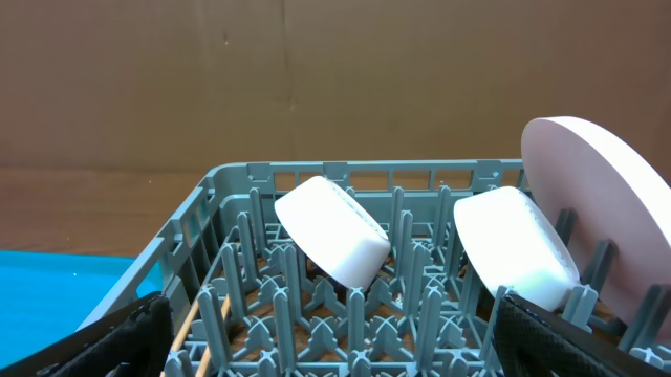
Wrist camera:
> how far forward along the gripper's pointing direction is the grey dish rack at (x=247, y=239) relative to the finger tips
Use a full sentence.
The gripper's remaining advance to be level with the grey dish rack at (x=247, y=239) is 21.1 cm.
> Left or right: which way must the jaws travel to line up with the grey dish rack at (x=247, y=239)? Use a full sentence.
For alignment with the grey dish rack at (x=247, y=239), the direction of travel is left.
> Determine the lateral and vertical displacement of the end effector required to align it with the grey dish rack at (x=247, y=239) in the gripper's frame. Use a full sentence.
The gripper should go 8.5 cm to the left and 11.5 cm down.
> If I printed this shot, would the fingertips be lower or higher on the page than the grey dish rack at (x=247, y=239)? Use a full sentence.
The fingertips are lower in the shot.
